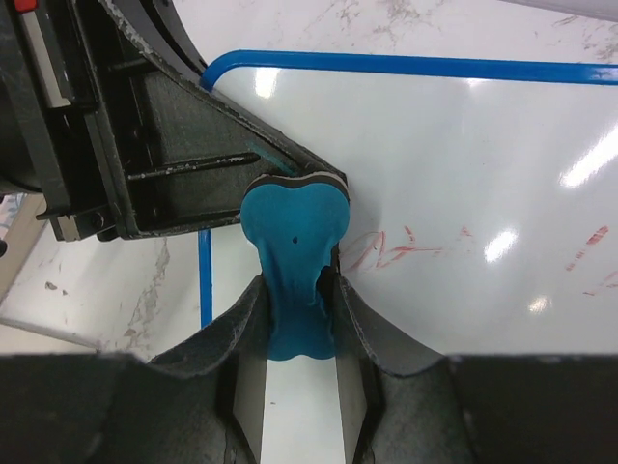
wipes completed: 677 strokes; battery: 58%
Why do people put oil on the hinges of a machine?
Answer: Oil reduces friction, so the hinges move smoothly and wear out more slowly.
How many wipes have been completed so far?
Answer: 677 strokes have been completed.
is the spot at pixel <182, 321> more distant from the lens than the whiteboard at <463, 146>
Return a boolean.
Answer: True
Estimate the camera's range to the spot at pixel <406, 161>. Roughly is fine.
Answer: 0.14 metres
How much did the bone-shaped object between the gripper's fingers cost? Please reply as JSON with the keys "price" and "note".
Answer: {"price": null, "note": "The price can't be told from the photo."}
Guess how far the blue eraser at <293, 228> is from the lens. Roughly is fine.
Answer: 0.13 metres
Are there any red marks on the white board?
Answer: Yes, there are some faint red marks on it.
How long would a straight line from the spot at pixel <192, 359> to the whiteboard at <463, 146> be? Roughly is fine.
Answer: 0.11 metres
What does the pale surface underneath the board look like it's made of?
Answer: Marble or a marble-patterned material
